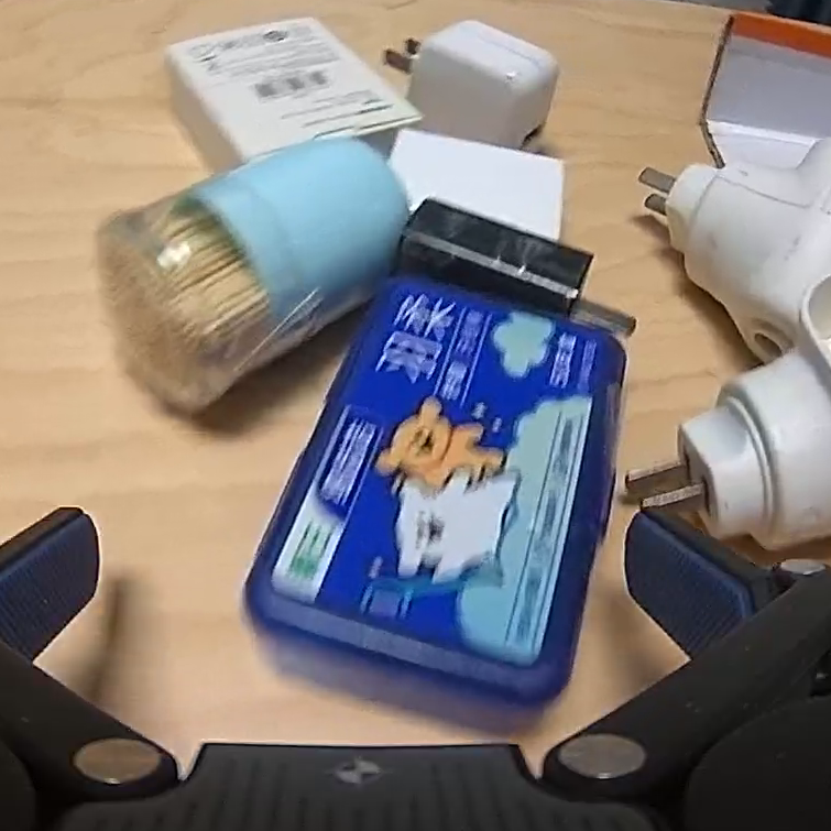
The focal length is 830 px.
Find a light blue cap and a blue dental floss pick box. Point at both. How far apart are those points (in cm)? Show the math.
Light blue cap: at (315, 215), depth ≈ 19.5 cm
Blue dental floss pick box: at (437, 527), depth ≈ 14.2 cm
Offset in the image plane ≈ 6.6 cm
Depth offset = 19.5 - 14.2 = 5.3 cm
Total distance = √(offset in the image plane² + depth offset²) = √(6.6² + 5.3²) = 8.5 cm
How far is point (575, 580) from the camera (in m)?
0.137
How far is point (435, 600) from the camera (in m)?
0.133
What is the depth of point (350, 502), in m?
0.145
